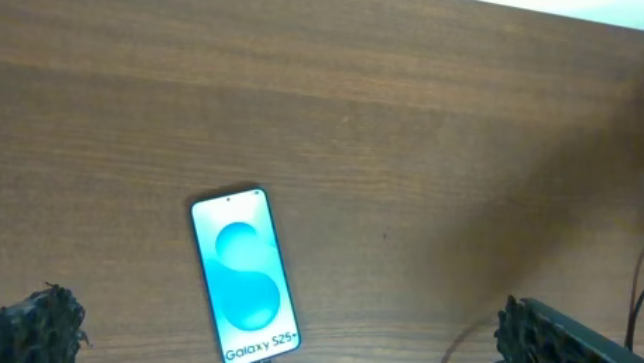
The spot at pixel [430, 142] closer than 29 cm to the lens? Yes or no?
no
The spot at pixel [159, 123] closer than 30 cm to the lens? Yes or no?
no
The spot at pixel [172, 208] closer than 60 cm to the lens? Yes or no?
yes
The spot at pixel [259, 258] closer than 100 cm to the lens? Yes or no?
yes
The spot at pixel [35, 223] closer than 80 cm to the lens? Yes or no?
yes
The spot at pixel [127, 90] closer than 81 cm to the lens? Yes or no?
yes
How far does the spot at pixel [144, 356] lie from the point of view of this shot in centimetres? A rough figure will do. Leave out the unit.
41
